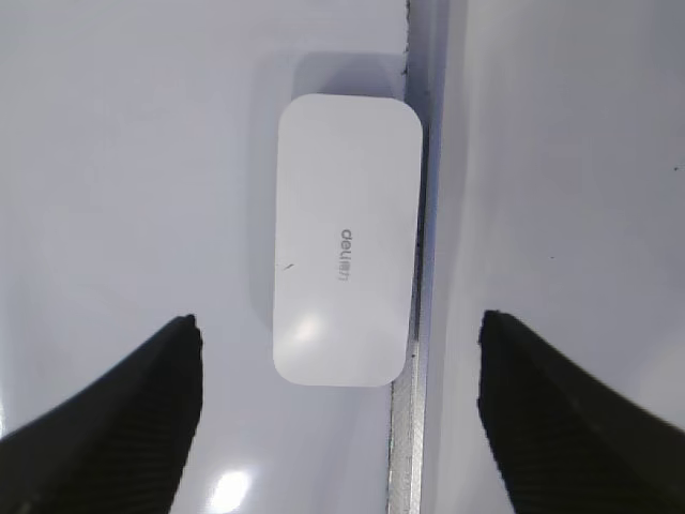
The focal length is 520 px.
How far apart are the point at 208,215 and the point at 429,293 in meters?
0.12

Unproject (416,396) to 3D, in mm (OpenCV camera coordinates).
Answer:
(38, 85, 281)

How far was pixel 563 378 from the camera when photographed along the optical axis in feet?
0.29

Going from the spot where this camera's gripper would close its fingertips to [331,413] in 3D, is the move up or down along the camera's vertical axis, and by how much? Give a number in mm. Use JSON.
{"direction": "down", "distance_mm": 69}

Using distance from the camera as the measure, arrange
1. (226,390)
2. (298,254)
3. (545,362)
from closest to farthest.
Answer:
(545,362) < (298,254) < (226,390)

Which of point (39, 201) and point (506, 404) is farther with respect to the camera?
point (39, 201)

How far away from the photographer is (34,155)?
24.9cm

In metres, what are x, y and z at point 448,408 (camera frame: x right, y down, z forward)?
(0.056, 0.092, 0.284)

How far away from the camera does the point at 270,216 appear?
0.844 ft

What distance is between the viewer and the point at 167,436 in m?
0.10

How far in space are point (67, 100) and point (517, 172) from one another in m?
0.21

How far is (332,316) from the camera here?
9.61 inches

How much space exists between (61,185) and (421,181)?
0.17 meters

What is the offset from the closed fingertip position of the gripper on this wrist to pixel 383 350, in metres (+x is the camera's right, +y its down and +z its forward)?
(0.019, 0.028, 0.127)

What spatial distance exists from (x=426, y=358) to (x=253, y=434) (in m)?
0.10

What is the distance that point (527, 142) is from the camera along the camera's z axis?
0.834 ft

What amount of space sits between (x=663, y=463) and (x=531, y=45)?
218mm

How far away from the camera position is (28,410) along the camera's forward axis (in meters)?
0.28

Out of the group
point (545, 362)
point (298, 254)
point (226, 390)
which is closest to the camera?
point (545, 362)

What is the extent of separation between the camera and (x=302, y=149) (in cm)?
23.0

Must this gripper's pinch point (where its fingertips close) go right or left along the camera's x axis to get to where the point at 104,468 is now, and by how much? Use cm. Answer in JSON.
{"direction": "left", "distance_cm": 3.2}

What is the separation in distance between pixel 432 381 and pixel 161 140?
0.604 feet

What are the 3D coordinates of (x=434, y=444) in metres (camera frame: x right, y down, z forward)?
(0.049, 0.113, 0.288)

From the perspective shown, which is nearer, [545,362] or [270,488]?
[545,362]

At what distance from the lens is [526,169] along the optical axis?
0.844ft

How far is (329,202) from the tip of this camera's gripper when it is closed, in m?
0.12
